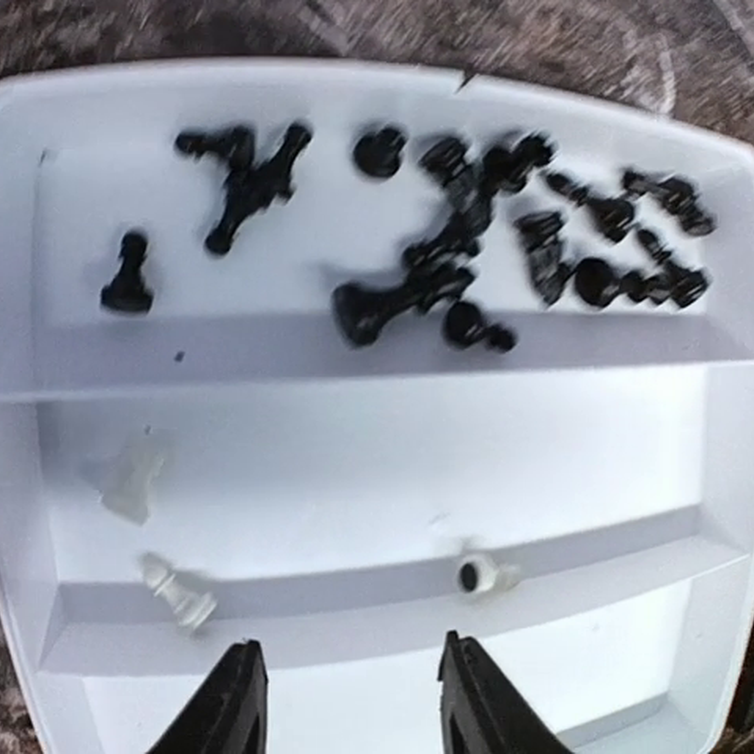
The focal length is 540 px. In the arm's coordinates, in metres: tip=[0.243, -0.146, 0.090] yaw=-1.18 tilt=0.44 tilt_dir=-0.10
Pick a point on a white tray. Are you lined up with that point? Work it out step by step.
White tray: pixel (600, 454)
Spot straight below the gripper: (301, 542)
Gap right in the picture ≈ 0.112 m
Gap up in the picture ≈ 0.021 m
Picture right, in the arm's axes = (cos(yaw), sin(yaw)) = (cos(-1.18), sin(-1.18)) = (0.381, -0.925)
Picture up, in the arm's axes = (-sin(yaw), cos(yaw)) = (0.925, 0.381)
Move = gap right * picture right + gap up * picture up = 0.112 * (0.381, -0.925) + 0.021 * (0.925, 0.381) = (0.062, -0.096) m
New position = tip + move = (0.243, -0.146) + (0.062, -0.096) = (0.305, -0.242) m
Distance to move = sqrt(0.062^2 + (-0.096)^2) = 0.114 m
Lined up (within 0.02 m)? 0.114 >= 0.02, so no
